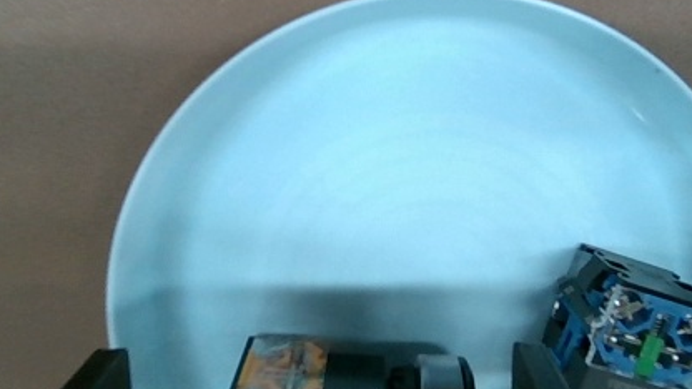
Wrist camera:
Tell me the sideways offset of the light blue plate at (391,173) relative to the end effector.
Right 18 mm
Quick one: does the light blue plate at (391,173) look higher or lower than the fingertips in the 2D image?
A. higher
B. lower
A
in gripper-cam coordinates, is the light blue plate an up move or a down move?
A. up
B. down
A
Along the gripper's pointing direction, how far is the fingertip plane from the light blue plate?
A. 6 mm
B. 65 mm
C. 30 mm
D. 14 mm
C
